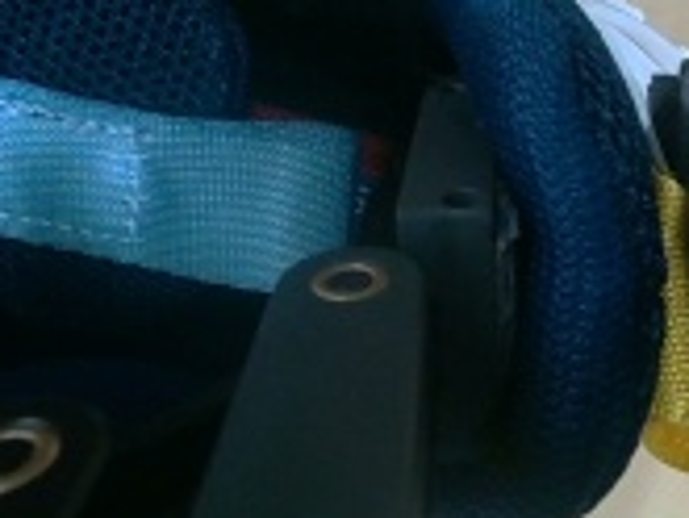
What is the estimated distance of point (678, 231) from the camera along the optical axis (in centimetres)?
9.2

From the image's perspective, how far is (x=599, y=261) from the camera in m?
0.085

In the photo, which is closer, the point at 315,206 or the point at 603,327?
the point at 603,327

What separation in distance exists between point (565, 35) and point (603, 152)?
0.53 inches

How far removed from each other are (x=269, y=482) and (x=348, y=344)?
0.048 ft

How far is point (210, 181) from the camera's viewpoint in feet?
0.358

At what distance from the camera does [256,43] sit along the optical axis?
118 millimetres

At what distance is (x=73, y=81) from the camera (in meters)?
0.107

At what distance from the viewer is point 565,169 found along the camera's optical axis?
3.43 inches

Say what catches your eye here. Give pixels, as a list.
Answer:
- white sole [632,39]

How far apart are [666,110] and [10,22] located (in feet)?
0.251

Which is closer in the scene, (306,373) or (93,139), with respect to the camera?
(306,373)

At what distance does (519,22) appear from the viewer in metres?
0.091

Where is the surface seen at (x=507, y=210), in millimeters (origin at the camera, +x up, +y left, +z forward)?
(5, -16, 89)

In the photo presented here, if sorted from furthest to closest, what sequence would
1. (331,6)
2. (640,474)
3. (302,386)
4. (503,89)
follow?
(640,474)
(331,6)
(503,89)
(302,386)

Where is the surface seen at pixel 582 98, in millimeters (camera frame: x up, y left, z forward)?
(16, -24, 89)

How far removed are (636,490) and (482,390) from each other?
4.12 inches

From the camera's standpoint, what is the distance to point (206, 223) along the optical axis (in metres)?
0.110
